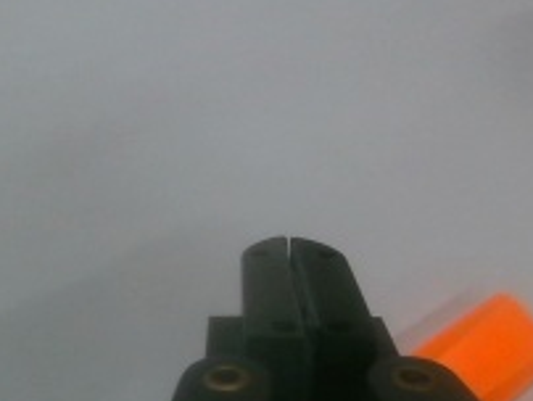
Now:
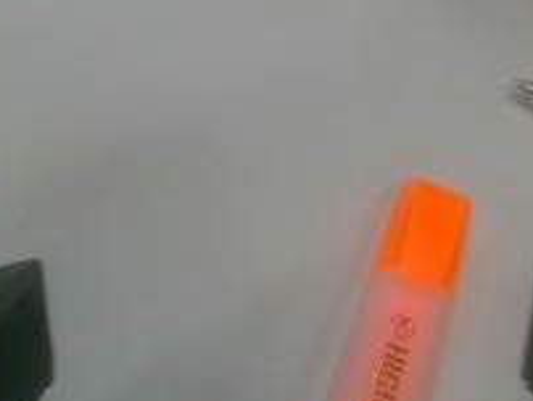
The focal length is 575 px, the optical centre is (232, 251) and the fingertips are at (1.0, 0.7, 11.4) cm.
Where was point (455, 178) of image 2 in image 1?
[529, 300]
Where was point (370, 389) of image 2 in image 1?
out of view
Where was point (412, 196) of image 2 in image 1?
[476, 320]
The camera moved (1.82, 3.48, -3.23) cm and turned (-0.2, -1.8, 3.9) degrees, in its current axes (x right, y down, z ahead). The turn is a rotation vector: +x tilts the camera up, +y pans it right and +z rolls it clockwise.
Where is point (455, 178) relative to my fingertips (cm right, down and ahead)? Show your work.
Match in image 1: (529, 300)
Lens distortion: small
Corrected for the turn = (529, 300) rotated by (0.2, 1.8, -3.9) degrees = (555, 278)
Disparity in x = 555 - 455 = 100 px
Pixels from centre = 555 - 232 = 323 px
Depth = (focal length * move right - pixels from centre * move ahead) / disparity = (575 * 1.82 - 323 * (-3.23)) / 100 = (1046.5 - (-1043.29)) / 100 = 2089.79 / 100 = 20.9 cm
Right of the camera = (x - centre x) * depth / focal length = (455 - 232) * 20.9 / 575 = 8.1 cm
Down from the camera = (y - centre y) * depth / focal length = (178 - 251) * 20.9 / 575 = -2.7 cm
Offset = (right, down, depth) - fingertips = (8.1, -2.7, 20.9) - (1.0, 0.7, 11.4) = (7.1, -3.4, 9.5) cm
Between the fingers? no
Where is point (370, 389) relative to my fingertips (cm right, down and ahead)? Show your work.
Match in image 1: out of view, so can't triangulate
Estimated depth ≈ 15.4 cm
Right of the camera = (x - centre x) * depth / focal length = (370 - 232) * 15.4 / 575 = 3.7 cm
Down from the camera = (y - centre y) * depth / focal length = (389 - 251) * 15.4 / 575 = 3.7 cm
Offset = (right, down, depth) - fingertips = (3.7, 3.7, 15.4) - (1.0, 0.7, 11.4) = (2.7, 3.0, 4.0) cm
Between the fingers? no
